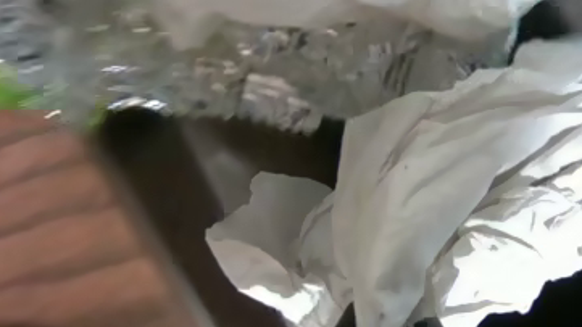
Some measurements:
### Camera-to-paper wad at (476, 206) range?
89 mm

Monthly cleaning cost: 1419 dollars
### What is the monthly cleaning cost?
1419 dollars

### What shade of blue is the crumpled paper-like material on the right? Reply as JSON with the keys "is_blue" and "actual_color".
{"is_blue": false, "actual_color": "white"}

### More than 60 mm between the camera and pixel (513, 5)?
Yes

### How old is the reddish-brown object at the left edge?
The photo can't show how old it is.

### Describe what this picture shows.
A blurry close-up of crumpled white paper-like material on the right, a shiny, crinkled translucent item along the top, and a reddish-brown ridged surface on the left.

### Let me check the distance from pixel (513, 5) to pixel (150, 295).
121 mm

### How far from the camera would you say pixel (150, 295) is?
154 mm

